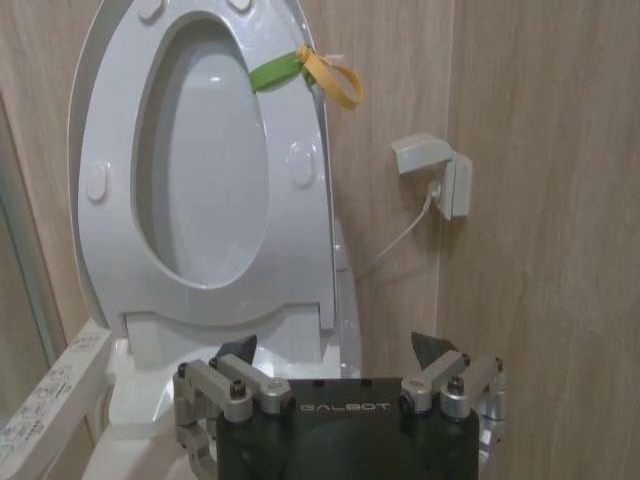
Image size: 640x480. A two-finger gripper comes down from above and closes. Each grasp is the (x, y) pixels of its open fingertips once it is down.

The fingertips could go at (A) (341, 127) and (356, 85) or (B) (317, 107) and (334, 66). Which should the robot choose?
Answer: B

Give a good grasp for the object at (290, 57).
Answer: [[306, 95], [317, 41]]

